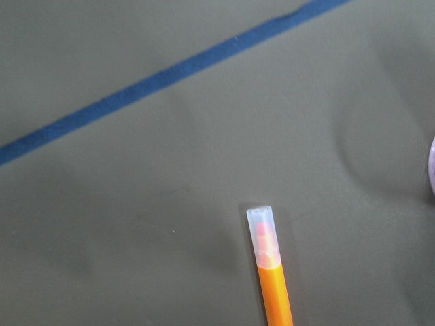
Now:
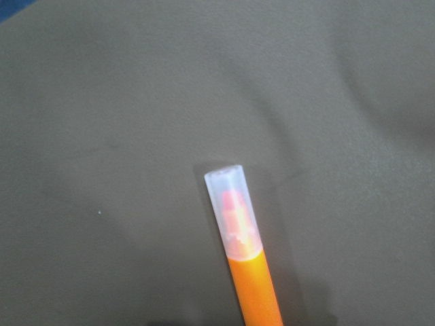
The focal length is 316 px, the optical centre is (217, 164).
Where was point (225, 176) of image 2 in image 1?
[260, 213]
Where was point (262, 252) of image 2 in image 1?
[280, 265]
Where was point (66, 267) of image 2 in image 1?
[147, 268]
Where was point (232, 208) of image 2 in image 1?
[263, 234]
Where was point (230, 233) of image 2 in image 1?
[261, 250]
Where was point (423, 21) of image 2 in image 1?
[389, 121]
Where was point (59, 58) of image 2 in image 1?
[158, 132]
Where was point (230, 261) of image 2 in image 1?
[260, 269]
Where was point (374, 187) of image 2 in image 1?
[356, 224]
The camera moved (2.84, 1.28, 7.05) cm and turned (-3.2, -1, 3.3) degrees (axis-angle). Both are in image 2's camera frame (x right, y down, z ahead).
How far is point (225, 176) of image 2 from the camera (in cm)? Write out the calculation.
In image 1: (260, 213)
Lens distortion: small
Corrected for the turn = (260, 213) rotated by (3.2, 1, -3.3) degrees = (268, 192)
Parallax in x = 268 - 225 = 43 px
Pixels from centre = 268 - 217 = 51 px
Depth = (focal length · move right - pixels from centre · move ahead) / parallax = (316 · 2.84 - 51 · 7.05) / 43 = (897.44 - 359.55) / 43 = 537.89 / 43 = 12.5 cm
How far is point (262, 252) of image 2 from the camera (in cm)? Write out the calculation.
In image 1: (280, 265)
Lens distortion: small
Corrected for the turn = (280, 265) rotated by (3.2, 1, -3.3) degrees = (290, 242)
Parallax in x = 290 - 262 = 28 px
Pixels from centre = 290 - 217 = 73 px
Depth = (focal length · move right - pixels from centre · move ahead) / parallax = (316 · 2.84 - 73 · 7.05) / 28 = (897.44 - 514.65) / 28 = 382.79 / 28 = 13.7 cm
